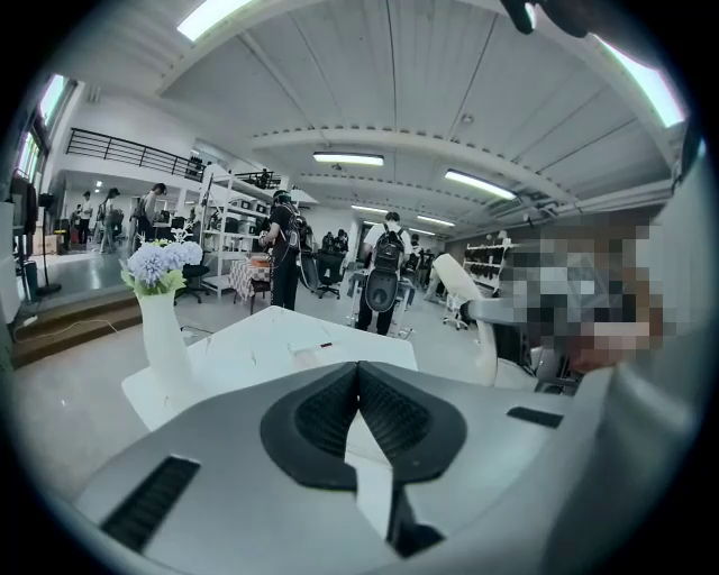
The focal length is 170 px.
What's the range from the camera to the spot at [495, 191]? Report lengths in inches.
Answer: Somewhere near 81.4 in.
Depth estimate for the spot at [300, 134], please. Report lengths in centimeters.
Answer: It's 211.1 cm away.
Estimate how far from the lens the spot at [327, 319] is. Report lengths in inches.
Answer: 97.5 in or so.
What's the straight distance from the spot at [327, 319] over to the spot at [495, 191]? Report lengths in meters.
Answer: Looks like 3.370 m.
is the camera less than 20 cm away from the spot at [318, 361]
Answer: No
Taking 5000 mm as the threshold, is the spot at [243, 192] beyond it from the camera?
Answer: No
